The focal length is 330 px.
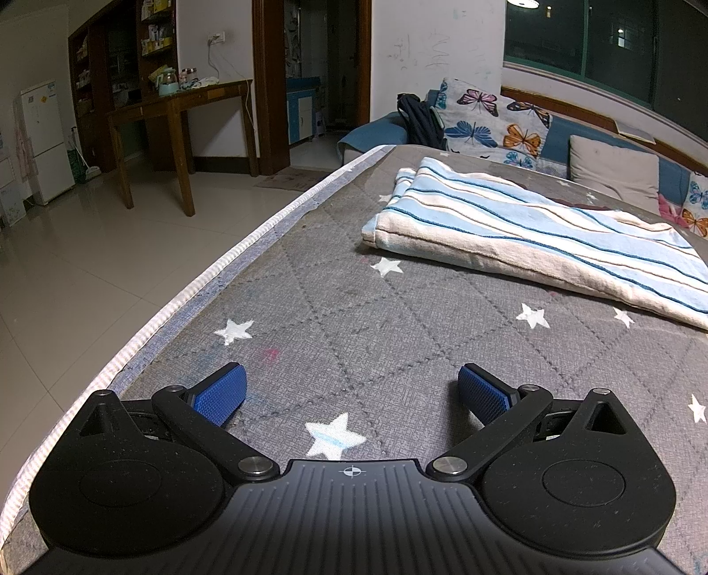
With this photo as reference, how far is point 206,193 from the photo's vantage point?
2118 mm

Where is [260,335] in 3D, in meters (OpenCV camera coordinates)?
(-0.051, 0.025, 0.178)

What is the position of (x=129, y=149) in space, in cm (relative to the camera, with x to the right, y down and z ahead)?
(-259.3, -164.5, 294.0)

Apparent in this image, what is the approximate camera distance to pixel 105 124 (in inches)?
108.80

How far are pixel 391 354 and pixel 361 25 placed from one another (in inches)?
82.00

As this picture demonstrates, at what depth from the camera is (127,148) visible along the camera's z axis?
291.6 centimetres

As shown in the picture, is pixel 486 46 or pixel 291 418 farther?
pixel 486 46

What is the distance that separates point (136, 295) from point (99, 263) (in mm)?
544

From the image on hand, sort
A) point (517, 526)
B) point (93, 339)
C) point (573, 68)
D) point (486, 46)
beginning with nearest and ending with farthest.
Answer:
1. point (517, 526)
2. point (93, 339)
3. point (486, 46)
4. point (573, 68)

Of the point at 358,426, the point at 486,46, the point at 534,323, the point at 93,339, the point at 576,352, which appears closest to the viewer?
the point at 358,426

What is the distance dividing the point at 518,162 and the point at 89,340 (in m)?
2.102

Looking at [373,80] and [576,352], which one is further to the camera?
[373,80]

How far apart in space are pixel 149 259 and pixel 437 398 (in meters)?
1.730

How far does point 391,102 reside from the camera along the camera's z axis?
1.755 m

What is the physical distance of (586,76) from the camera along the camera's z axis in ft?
5.266

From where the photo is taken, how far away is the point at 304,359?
0.164 metres

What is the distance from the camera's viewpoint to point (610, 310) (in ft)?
0.633

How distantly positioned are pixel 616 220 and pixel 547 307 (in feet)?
0.808

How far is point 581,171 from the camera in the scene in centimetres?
131.1

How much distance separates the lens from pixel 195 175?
246.1 cm

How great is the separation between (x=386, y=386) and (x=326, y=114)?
3.686 meters

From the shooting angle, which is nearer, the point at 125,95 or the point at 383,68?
the point at 383,68

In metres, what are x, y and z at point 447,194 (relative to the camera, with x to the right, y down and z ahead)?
(0.085, -0.087, 0.282)
